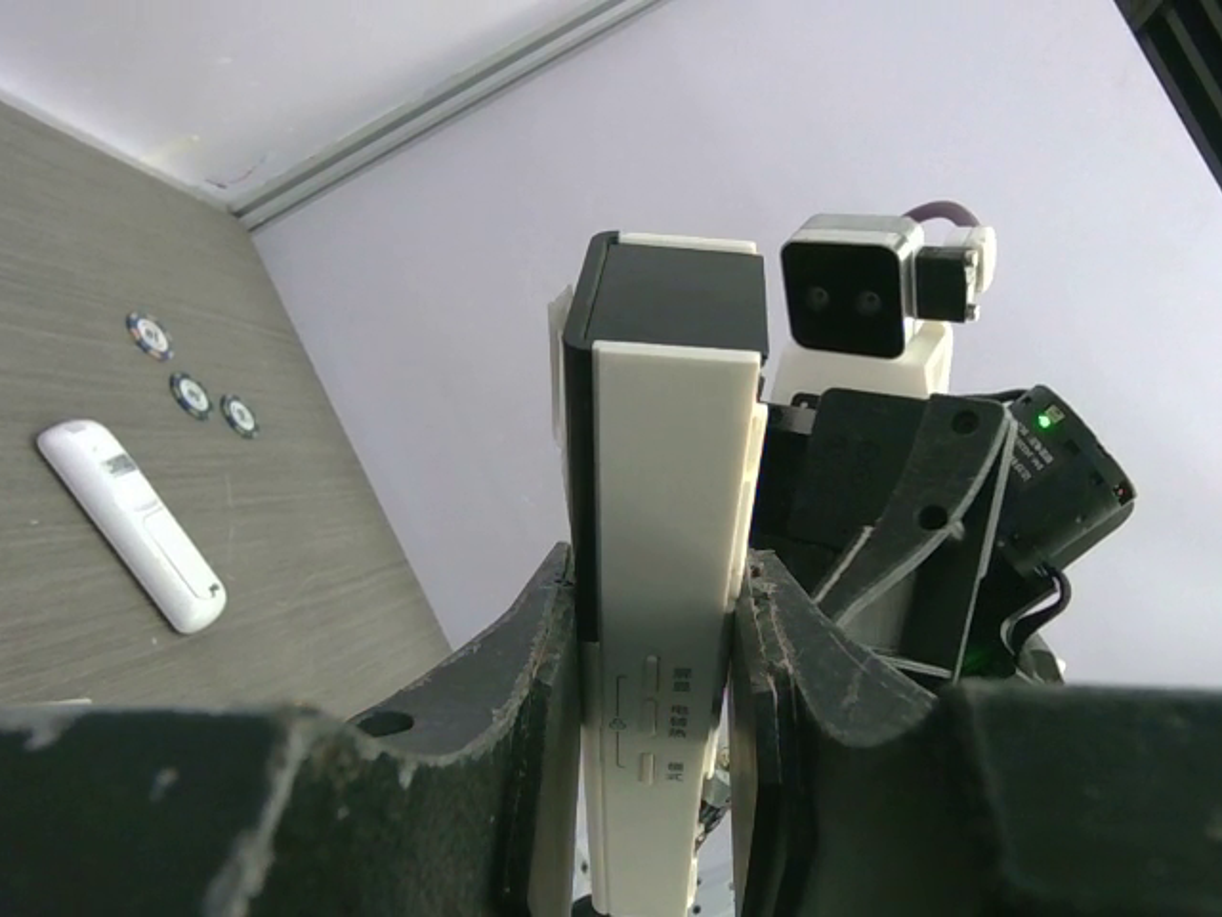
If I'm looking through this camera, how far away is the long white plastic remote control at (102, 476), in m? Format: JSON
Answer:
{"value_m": 0.477}
